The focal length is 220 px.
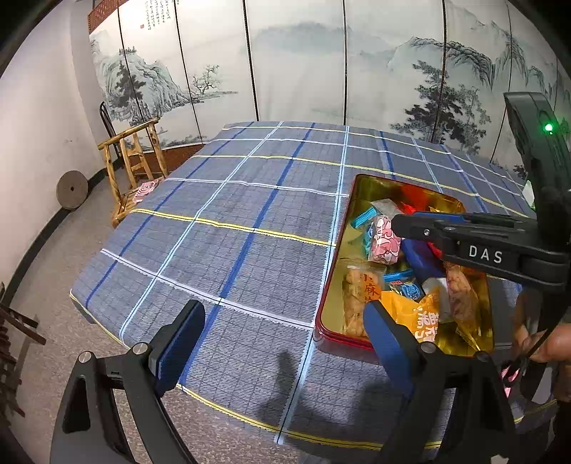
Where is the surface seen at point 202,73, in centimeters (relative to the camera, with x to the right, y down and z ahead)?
(-50.4, -103.9, 98.5)

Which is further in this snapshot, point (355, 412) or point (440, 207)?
point (440, 207)

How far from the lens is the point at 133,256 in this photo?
0.279 m

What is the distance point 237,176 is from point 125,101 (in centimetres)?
172.3

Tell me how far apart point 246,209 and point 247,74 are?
1.076 meters

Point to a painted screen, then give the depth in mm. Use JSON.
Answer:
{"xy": [303, 71], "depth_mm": 863}

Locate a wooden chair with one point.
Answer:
(132, 164)

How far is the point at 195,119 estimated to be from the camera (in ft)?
4.129

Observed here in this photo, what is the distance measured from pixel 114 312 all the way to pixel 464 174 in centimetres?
74.6

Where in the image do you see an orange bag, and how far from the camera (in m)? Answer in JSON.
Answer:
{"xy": [418, 314], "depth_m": 0.152}

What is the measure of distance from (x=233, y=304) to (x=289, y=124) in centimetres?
59.0

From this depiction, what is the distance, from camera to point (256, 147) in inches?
19.65

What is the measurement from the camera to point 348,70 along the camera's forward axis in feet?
2.615

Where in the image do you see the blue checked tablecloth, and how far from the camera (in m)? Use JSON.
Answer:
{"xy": [250, 221], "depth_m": 0.310}

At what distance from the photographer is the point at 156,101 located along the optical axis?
1.155 meters

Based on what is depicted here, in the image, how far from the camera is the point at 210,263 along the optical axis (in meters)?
0.263

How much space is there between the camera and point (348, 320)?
7.29 inches

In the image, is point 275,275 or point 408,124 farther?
point 408,124

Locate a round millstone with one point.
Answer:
(71,189)

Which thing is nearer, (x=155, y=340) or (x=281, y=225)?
(x=155, y=340)

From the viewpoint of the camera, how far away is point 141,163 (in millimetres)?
1012

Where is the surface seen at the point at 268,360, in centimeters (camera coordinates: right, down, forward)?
(-1.4, 10.8, 18.1)

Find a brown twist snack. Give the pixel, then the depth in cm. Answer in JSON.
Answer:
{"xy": [357, 296], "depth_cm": 19.4}
